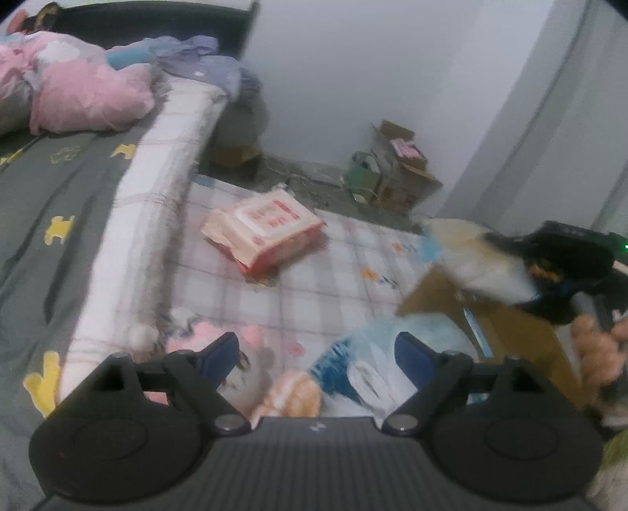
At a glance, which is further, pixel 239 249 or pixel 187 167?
pixel 187 167

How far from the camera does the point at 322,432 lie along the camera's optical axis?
0.056 metres

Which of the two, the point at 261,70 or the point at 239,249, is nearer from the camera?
the point at 239,249

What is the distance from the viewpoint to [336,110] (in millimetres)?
1668

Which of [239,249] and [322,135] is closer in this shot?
[239,249]

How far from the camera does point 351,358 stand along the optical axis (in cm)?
30.3

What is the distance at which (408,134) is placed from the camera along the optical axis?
1.838m

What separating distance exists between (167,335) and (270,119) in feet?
5.593

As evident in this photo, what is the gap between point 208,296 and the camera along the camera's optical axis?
361 millimetres

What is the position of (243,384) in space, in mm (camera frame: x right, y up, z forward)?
(-63, -100, 233)

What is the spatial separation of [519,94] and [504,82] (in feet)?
0.354

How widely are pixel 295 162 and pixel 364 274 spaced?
5.013 ft

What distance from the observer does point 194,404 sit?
0.065 m

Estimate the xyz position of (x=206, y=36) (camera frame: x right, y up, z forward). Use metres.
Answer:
(-0.581, 1.234, 1.108)

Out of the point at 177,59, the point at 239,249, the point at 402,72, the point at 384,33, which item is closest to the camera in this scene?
the point at 239,249

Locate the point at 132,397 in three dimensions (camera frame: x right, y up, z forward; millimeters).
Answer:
(-48, -34, 61)

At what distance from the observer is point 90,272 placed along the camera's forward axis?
0.248 m

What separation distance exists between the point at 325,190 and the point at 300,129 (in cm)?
45.8

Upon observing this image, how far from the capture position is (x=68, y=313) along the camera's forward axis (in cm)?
20.6

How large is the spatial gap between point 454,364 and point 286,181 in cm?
158.2

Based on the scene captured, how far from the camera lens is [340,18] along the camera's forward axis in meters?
1.222

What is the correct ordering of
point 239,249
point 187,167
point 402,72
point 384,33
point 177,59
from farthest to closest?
point 402,72, point 384,33, point 177,59, point 187,167, point 239,249

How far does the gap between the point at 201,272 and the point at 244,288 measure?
0.065 m
